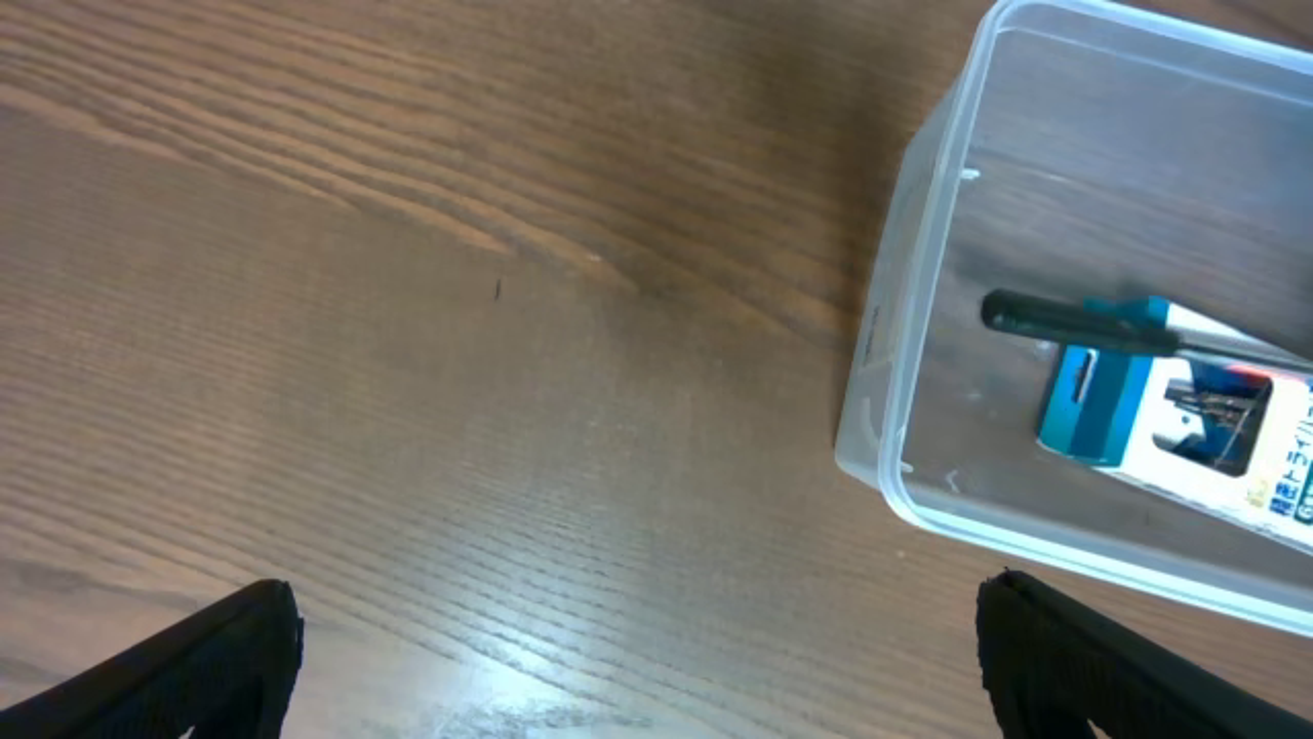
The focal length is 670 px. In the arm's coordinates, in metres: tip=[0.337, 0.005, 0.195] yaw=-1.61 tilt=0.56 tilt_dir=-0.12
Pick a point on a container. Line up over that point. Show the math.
Container: pixel (1104, 177)
Spot straight below the gripper: (636, 494)
Offset right in the image ≈ 0.222 m
Offset up in the image ≈ 0.151 m
Image right, in the arm's axes = (cos(yaw), sin(yaw)) = (cos(-1.61), sin(-1.61)) = (-0.039, -0.999)
Image up, in the arm's axes = (-sin(yaw), cos(yaw)) = (0.999, -0.039)
Move = offset right × image right + offset up × image up = 0.222 × (-0.039, -0.999) + 0.151 × (0.999, -0.039) = (0.142, -0.228) m
Target = tip + move = (0.337, 0.005) + (0.142, -0.228) = (0.479, -0.223) m
Distance to move = √(0.142² + (-0.228)²) = 0.269 m
Lined up before moving (within 0.02 m)? 0.269 ≥ 0.02, so no
